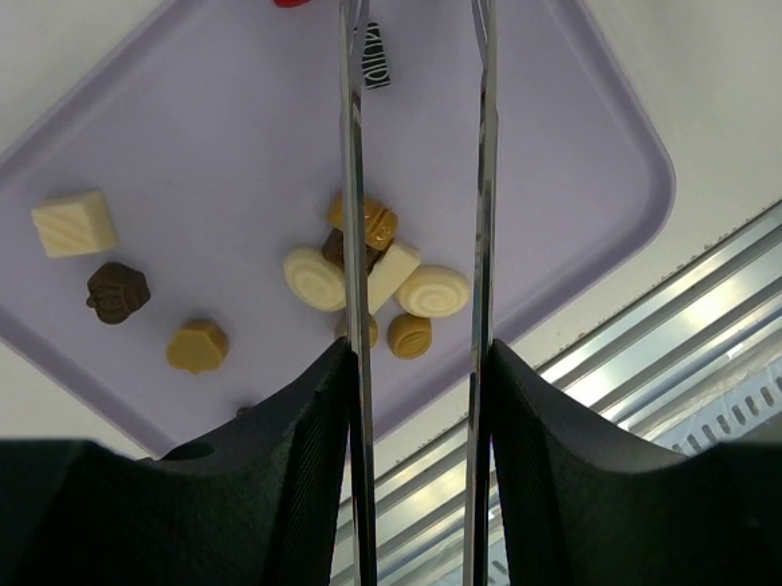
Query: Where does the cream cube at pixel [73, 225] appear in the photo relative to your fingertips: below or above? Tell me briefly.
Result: The cream cube at pixel [73, 225] appears above the fingertips in the photo.
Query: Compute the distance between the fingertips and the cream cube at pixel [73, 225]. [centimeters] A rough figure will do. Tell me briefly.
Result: About 18 cm.
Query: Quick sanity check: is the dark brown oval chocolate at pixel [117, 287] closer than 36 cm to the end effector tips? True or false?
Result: true
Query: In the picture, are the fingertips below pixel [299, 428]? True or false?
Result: False.
